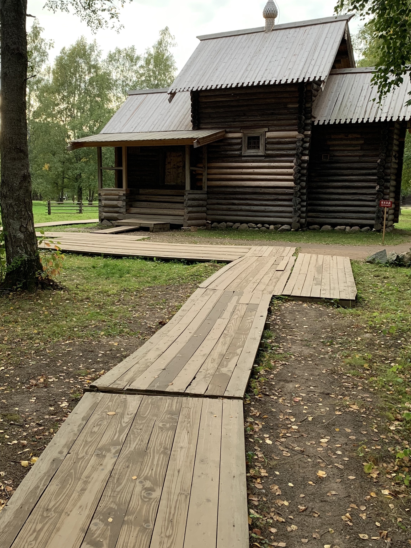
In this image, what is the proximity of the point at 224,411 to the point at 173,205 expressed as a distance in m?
14.3

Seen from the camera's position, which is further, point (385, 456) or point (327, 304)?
point (327, 304)

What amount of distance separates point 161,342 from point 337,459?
2.16 metres

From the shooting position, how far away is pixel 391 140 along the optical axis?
15686 mm

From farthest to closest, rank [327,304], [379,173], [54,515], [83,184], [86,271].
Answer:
[83,184], [379,173], [86,271], [327,304], [54,515]

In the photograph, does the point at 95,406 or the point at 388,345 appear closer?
the point at 95,406

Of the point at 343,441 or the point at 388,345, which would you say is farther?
the point at 388,345

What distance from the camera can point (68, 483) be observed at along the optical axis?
2.52 metres

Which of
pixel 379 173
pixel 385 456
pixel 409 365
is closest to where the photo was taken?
pixel 385 456

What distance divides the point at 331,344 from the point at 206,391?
6.91 feet

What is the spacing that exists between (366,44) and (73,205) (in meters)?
23.7

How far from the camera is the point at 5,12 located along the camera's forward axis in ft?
19.9

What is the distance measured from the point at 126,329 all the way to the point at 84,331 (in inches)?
19.4

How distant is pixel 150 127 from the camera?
60.5ft

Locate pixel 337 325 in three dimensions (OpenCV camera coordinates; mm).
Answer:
(1622, 629, 5904)

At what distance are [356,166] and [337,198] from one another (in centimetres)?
124

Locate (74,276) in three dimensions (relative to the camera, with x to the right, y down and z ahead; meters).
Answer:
(-2.33, 0.05, 8.29)

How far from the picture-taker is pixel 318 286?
746cm

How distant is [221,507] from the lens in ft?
7.86

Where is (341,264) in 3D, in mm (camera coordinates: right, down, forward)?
(2660, -192, 9338)

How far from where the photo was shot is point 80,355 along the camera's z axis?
4752mm

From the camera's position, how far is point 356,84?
1709 cm

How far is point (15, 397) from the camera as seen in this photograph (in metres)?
3.77
